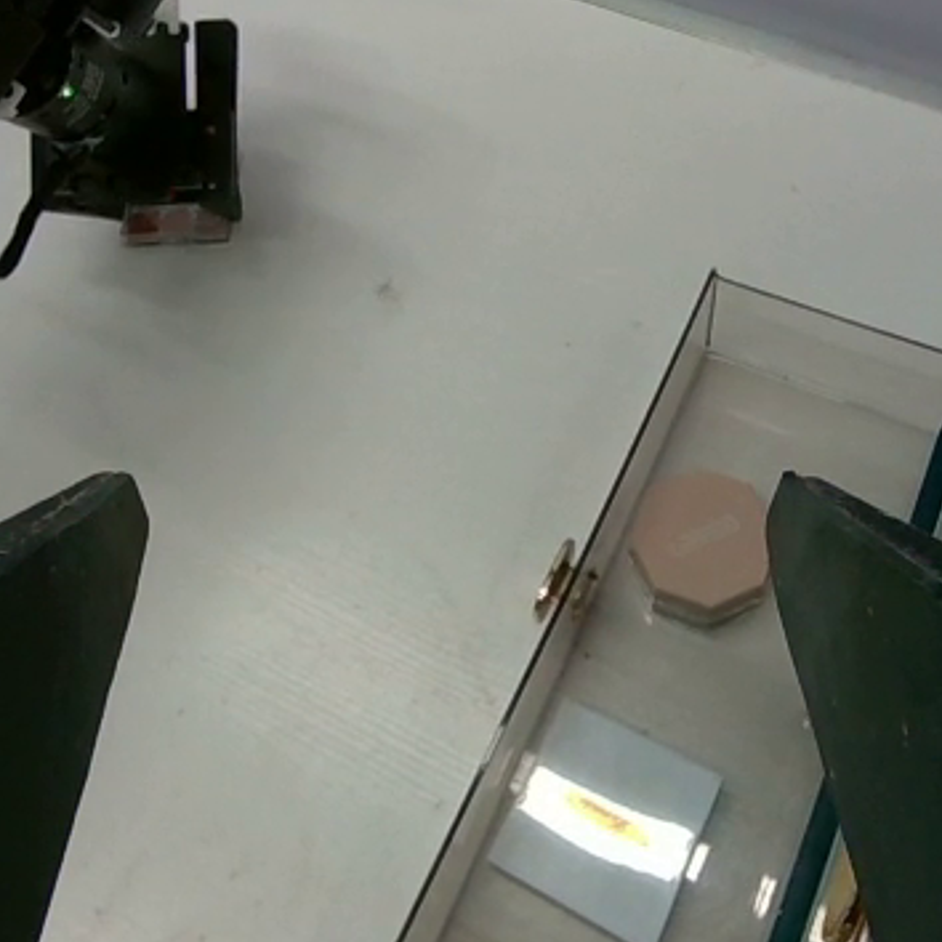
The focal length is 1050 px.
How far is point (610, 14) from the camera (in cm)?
69.2
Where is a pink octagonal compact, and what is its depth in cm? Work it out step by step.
Pixel: (693, 544)
Opposite edges: (694, 472), (701, 626)
Size in the image = sqrt((701 - 694)**2 + (626 - 472)**2) = 154 px
Real size ~ 7.0 cm
Depth = focal length * real size / size in the image = 1050 * 7.0 / 154 = 47.7 cm
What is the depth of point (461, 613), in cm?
50.1
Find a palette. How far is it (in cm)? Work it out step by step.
Pixel: (171, 222)
Opposite edges: (123, 226), (232, 226)
Size in the image = 232 - 123 = 109 px
Real size ~ 6.5 cm
Depth = focal length * real size / size in the image = 1050 * 6.5 / 109 = 62.6 cm
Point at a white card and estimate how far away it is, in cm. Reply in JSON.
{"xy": [605, 826], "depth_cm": 44.7}
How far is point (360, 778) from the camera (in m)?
0.468
